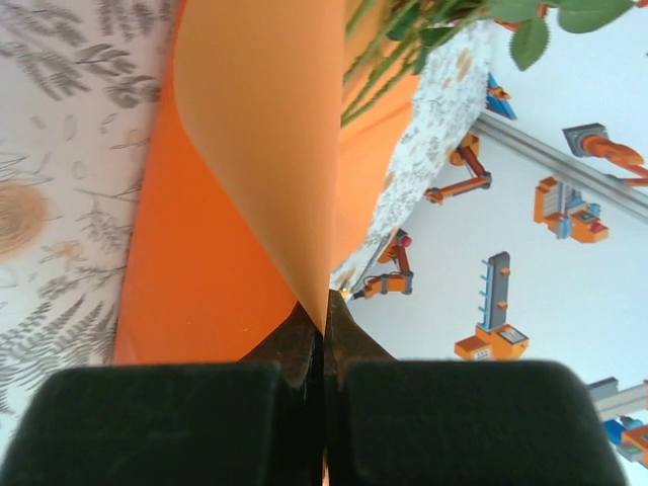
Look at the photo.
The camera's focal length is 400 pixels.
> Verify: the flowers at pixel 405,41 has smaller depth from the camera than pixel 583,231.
Yes.
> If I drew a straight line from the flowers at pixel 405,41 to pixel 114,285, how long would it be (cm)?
They're about 32.1 cm apart.
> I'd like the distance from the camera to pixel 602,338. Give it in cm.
I'd say 77.4 cm.
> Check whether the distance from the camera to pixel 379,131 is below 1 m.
Yes.
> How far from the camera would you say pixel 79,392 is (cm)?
About 3.2 cm from the camera.
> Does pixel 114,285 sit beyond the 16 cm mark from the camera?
Yes.
